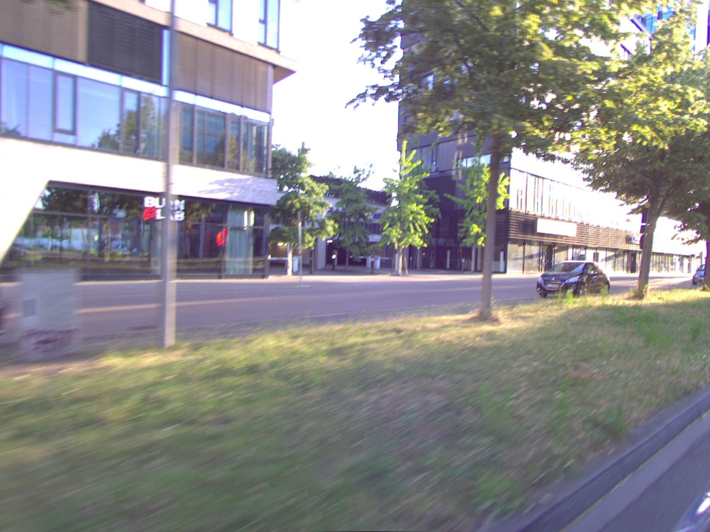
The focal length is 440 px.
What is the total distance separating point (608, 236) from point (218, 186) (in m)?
40.4

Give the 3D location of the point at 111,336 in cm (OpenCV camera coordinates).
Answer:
(-417, 116, 772)

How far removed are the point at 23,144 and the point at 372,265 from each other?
25.1 metres

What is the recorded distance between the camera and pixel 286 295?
14.4 meters

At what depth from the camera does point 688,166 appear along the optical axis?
13965 millimetres

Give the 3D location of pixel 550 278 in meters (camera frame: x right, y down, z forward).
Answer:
(7.61, 0.45, 16.90)

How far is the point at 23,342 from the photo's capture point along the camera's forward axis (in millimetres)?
5386

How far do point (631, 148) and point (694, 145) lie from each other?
6.29ft

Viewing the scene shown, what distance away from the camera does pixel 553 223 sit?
3609cm

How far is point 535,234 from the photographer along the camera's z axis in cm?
3519

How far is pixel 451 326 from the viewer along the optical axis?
7.96 m

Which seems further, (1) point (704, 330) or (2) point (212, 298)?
(2) point (212, 298)

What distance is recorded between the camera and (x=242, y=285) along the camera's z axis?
1659 cm

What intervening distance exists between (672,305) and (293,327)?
39.9 feet

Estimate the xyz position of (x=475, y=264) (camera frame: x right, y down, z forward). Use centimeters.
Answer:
(909, -12, 3279)

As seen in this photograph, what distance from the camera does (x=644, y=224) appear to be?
16.1 metres

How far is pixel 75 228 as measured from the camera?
1606 centimetres

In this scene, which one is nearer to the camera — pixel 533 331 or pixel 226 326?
pixel 533 331

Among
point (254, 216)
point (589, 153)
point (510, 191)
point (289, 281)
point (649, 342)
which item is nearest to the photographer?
point (649, 342)

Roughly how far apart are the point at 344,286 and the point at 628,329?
1142cm

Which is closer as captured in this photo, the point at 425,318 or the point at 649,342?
the point at 649,342

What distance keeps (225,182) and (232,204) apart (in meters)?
1.13

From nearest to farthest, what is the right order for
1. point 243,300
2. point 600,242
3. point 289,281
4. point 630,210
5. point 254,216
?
point 243,300
point 289,281
point 254,216
point 630,210
point 600,242
